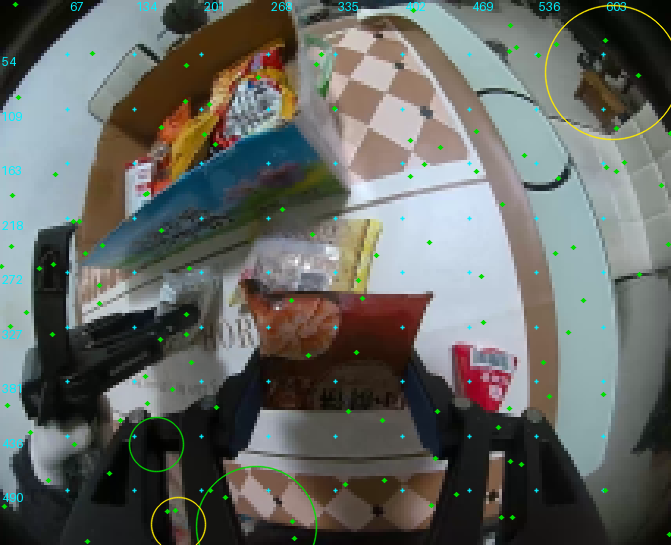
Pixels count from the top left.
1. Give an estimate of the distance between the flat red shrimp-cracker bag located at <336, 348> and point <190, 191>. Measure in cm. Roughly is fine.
12 cm
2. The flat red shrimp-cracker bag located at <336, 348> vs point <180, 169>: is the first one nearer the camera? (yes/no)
yes
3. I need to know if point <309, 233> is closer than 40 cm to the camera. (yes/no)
yes
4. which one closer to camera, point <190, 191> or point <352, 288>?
point <190, 191>
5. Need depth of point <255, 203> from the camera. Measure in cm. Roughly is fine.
18 cm
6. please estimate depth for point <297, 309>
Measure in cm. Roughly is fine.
9 cm
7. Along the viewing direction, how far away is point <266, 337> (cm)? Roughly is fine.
9 cm
